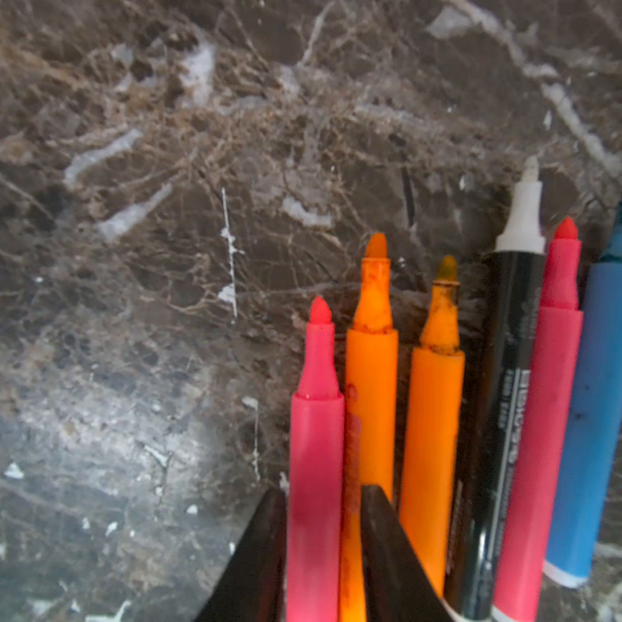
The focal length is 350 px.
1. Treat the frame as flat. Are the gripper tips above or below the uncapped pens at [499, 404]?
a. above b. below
b
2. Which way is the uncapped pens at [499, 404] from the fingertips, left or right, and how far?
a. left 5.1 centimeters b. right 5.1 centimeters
b
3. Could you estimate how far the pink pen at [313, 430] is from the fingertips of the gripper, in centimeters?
2.0 centimeters
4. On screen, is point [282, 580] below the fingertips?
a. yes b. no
a
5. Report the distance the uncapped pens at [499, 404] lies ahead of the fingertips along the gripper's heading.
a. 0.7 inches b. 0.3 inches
a
